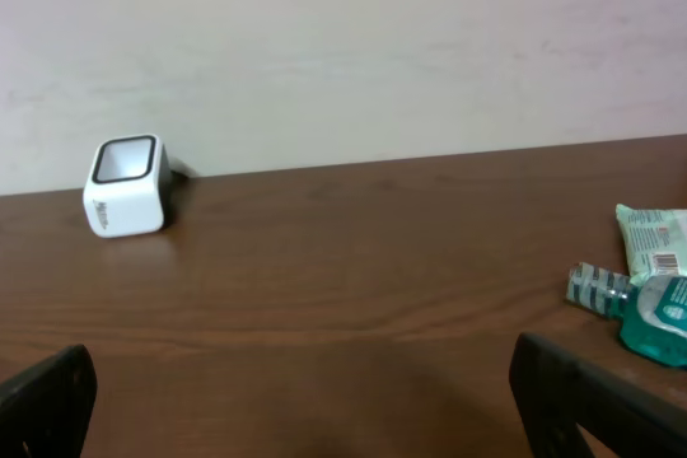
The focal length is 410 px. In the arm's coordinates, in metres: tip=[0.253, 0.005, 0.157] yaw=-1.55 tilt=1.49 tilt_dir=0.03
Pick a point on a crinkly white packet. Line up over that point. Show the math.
Crinkly white packet: at (663, 242)
Spot straight below the gripper: below the picture
Error right in the picture ≈ 0.293 m
Error up in the picture ≈ 0.228 m
Picture right, in the arm's axes = (cos(yaw), sin(yaw)) = (cos(-1.55), sin(-1.55)) = (0.021, -1.000)
Picture up, in the arm's axes = (-sin(yaw), cos(yaw)) = (1.000, 0.021)
Move = error right × picture right + error up × picture up = 0.293 × (0.021, -1.000) + 0.228 × (1.000, 0.021) = (0.234, -0.288) m
New position = tip + move = (0.253, 0.005) + (0.234, -0.288) = (0.487, -0.283) m
Distance to move = √(0.234² + (-0.288)²) = 0.371 m
Lined up to begin with (within 0.02 m)? 0.371 ≥ 0.02, so no
